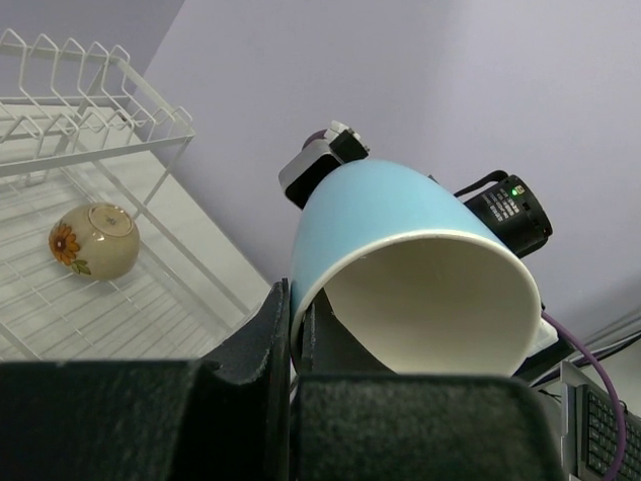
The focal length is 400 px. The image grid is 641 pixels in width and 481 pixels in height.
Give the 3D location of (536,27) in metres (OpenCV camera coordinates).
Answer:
(0.342, -0.338, 0.626)

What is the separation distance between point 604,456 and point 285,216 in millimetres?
699

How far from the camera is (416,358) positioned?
163 millimetres

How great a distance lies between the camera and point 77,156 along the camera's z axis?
0.397 meters

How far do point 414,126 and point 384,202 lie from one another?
0.647 meters

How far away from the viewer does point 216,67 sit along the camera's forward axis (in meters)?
0.822

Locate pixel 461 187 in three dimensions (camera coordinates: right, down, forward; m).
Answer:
(0.259, -0.097, 0.731)

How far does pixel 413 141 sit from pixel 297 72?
0.862 feet

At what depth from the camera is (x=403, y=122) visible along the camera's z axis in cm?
73.1

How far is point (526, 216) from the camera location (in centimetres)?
29.4

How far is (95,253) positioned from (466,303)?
503 mm

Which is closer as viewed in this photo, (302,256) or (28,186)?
(302,256)

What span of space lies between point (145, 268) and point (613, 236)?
31.40 inches

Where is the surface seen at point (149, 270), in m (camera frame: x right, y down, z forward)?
(-0.291, 0.052, 0.670)

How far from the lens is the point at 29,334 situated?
482 millimetres

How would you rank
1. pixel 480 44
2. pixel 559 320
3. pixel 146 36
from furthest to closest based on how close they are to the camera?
pixel 146 36 → pixel 559 320 → pixel 480 44

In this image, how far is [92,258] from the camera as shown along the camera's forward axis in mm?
517

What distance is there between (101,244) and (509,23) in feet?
2.301

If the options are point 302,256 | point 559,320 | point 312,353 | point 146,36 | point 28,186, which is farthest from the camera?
point 146,36

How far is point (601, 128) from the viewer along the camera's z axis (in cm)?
63.4

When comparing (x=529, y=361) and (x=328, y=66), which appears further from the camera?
(x=328, y=66)

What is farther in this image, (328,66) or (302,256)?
(328,66)

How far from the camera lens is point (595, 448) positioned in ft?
2.017
